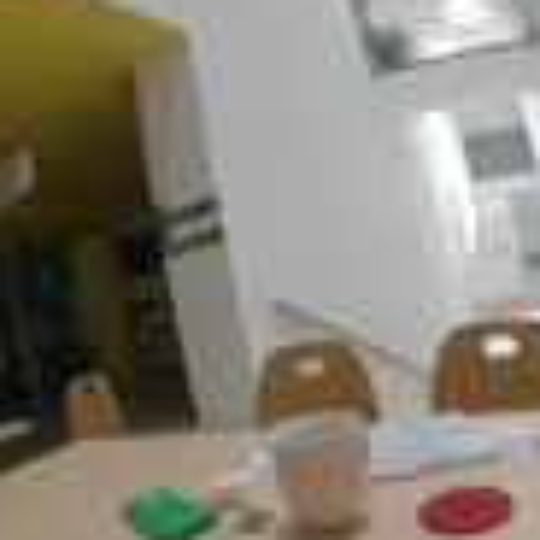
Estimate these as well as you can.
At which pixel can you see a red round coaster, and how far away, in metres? (466, 501), 0.40 metres
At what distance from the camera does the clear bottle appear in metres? There isn't a clear bottle in this view.
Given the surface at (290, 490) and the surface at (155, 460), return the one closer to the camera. The surface at (290, 490).
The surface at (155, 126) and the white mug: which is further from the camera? The surface at (155, 126).
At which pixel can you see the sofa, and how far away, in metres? This image doesn't seem to have a sofa in it.
